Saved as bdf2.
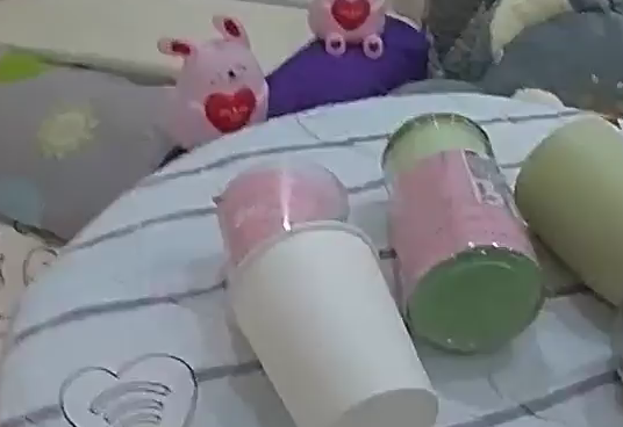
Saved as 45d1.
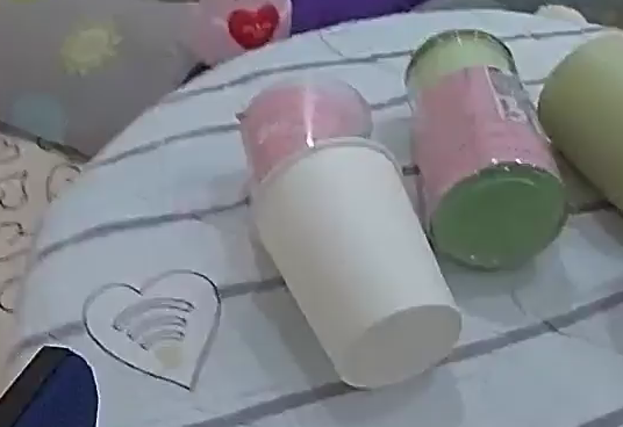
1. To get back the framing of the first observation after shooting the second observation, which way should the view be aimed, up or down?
up
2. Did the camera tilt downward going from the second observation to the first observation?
no
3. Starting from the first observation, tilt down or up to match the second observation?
down
